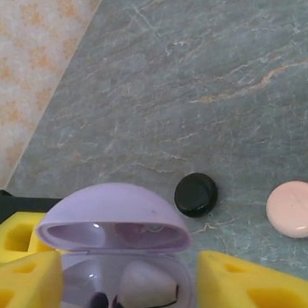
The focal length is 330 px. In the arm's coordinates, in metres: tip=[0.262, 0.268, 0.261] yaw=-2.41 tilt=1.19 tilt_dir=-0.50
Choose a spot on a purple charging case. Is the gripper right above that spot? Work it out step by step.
Purple charging case: pixel (113, 212)
Where the gripper would land: (140, 269)
Gap right in the picture ≈ 0.002 m
Gap up in the picture ≈ 0.013 m
Picture right, in the arm's axes = (cos(yaw), sin(yaw)) = (cos(-2.41), sin(-2.41)) = (-0.744, -0.668)
Picture up, in the arm's axes = (-sin(yaw), cos(yaw)) = (0.668, -0.744)
Move = gap right × picture right + gap up × picture up = 0.002 × (-0.744, -0.668) + 0.013 × (0.668, -0.744) = (0.007, -0.011) m
New position = tip + move = (0.262, 0.268) + (0.007, -0.011) = (0.269, 0.257) m
Distance to move = √(0.007² + (-0.011)²) = 0.013 m
Lined up (within 0.02 m)? 0.013 < 0.02, so yes
